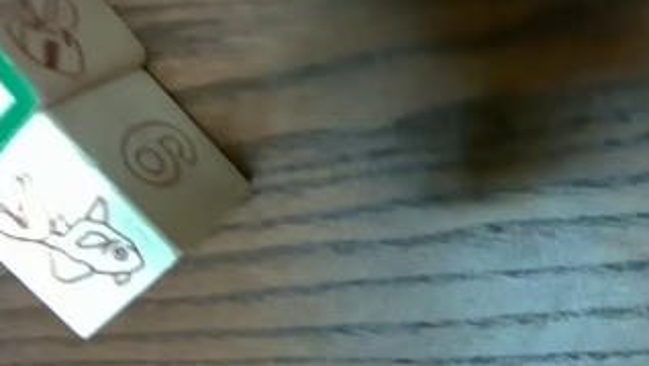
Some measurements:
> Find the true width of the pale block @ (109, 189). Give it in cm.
around 3.7 centimeters
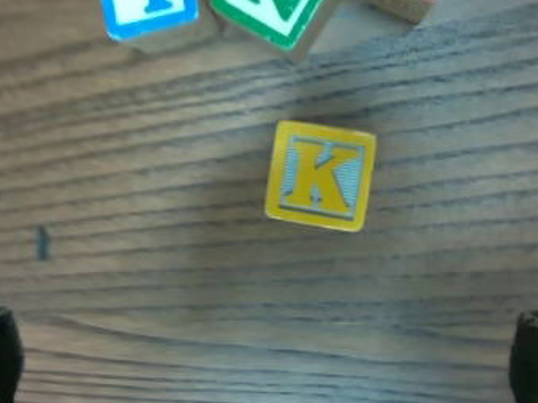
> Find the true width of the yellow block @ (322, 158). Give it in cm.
around 2.9 centimeters
